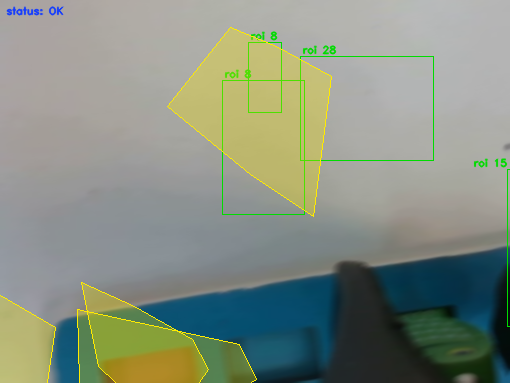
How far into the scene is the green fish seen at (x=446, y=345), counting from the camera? ~11cm
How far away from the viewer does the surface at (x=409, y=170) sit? ~15cm
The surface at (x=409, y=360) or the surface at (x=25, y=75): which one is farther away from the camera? The surface at (x=25, y=75)
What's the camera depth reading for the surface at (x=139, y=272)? ~15cm
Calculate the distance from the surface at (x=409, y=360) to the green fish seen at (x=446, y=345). ~5cm
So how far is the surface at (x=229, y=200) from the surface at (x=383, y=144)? ~5cm
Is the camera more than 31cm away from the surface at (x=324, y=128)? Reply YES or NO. NO
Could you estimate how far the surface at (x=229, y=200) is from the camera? ~15cm
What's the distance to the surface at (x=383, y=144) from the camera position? ~15cm
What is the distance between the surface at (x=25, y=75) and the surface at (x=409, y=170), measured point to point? ~12cm
